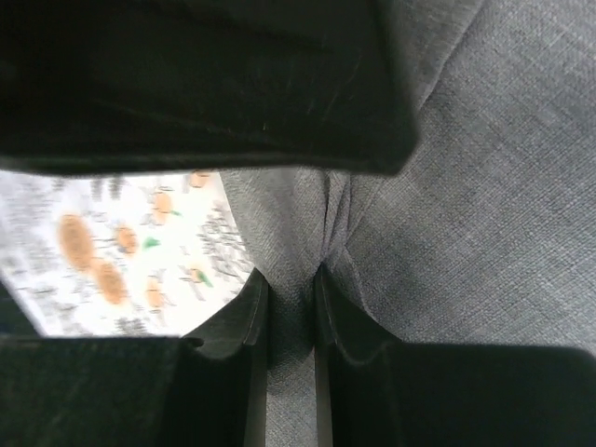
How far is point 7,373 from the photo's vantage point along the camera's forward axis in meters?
0.033

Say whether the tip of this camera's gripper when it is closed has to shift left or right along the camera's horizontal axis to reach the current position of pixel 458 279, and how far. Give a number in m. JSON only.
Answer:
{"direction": "right", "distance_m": 0.058}

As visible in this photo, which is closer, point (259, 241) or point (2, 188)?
point (259, 241)

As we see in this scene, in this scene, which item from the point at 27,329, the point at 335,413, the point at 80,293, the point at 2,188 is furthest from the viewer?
the point at 27,329

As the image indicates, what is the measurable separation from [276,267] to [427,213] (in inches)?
2.22

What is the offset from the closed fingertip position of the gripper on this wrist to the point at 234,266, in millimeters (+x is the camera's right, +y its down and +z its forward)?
(-30, 0, 30)

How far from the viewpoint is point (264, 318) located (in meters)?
0.091

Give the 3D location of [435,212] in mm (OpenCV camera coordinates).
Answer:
(48, -5, 127)

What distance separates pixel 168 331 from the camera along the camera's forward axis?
0.714 feet

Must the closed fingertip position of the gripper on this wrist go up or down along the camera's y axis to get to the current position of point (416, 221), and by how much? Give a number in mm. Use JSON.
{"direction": "up", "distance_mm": 21}

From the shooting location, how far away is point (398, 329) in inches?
5.65

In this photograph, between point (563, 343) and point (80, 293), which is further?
point (80, 293)

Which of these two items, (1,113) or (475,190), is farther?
(475,190)

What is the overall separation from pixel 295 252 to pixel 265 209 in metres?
0.018

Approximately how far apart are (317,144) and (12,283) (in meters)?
0.357

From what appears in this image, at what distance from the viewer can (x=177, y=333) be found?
213 millimetres

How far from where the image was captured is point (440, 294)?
132 mm

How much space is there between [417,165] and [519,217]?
3.6 cm

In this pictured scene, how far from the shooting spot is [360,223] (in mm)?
142

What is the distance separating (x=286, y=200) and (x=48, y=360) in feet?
0.306

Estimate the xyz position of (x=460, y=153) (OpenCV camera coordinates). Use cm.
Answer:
(5.3, -2.4, 11.9)

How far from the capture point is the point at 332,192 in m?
0.126

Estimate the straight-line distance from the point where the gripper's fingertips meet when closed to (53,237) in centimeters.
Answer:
20.9

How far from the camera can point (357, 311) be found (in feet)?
0.316

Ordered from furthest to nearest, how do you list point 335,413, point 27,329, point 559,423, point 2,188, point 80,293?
point 27,329 → point 2,188 → point 80,293 → point 335,413 → point 559,423

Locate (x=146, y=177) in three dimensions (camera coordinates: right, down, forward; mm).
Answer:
(-82, -27, 198)
